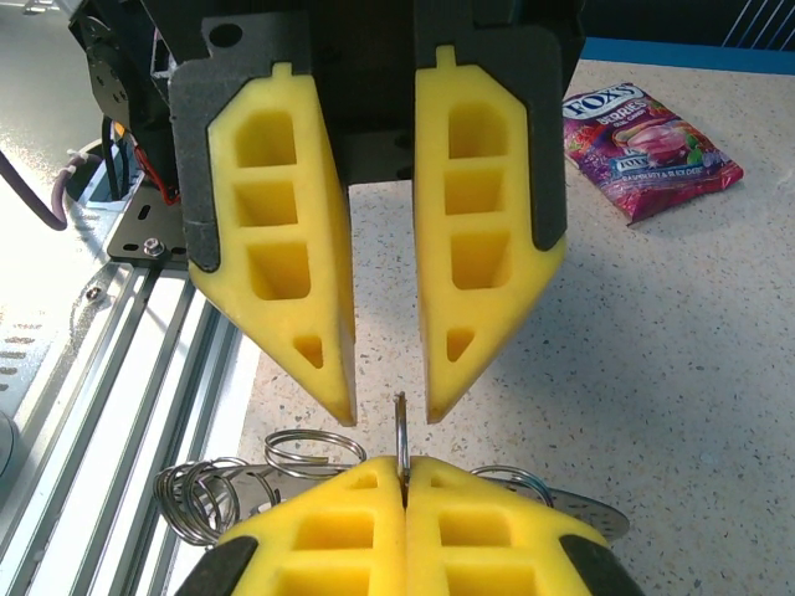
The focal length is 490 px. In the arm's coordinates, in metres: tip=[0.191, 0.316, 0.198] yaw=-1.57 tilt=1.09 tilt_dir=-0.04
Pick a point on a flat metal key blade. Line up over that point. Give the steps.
Flat metal key blade: pixel (584, 503)
Where the gripper would land: (376, 587)
Offset right in the image ≈ 0.112 m
Offset up in the image ≈ 0.039 m
Image right, in the arm's axes = (cos(yaw), sin(yaw)) = (cos(-1.57), sin(-1.57)) = (0.001, -1.000)
Image up, in the arm's axes = (-sin(yaw), cos(yaw)) = (1.000, 0.001)
Move = offset right * image right + offset up * image up = 0.112 * (0.001, -1.000) + 0.039 * (1.000, 0.001) = (0.039, -0.112) m
New position = tip + move = (0.191, 0.316) + (0.039, -0.112) = (0.230, 0.204) m
Length of the move = sqrt(0.039^2 + (-0.112)^2) = 0.119 m
Lined up before moving (within 0.02 m)? 0.119 >= 0.02, so no
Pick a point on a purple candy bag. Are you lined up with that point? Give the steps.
Purple candy bag: pixel (652, 142)
Where the gripper would land: (376, 587)
Offset right in the image ≈ 0.228 m
Offset up in the image ≈ 0.329 m
Image right, in the arm's axes = (cos(yaw), sin(yaw)) = (cos(-1.57), sin(-1.57)) = (0.001, -1.000)
Image up, in the arm's axes = (-sin(yaw), cos(yaw)) = (1.000, 0.001)
Move = offset right * image right + offset up * image up = 0.228 * (0.001, -1.000) + 0.329 * (1.000, 0.001) = (0.329, -0.228) m
New position = tip + move = (0.191, 0.316) + (0.329, -0.228) = (0.520, 0.088) m
Length of the move = sqrt(0.329^2 + (-0.228)^2) = 0.400 m
Lined up (within 0.02 m)? 0.400 >= 0.02, so no
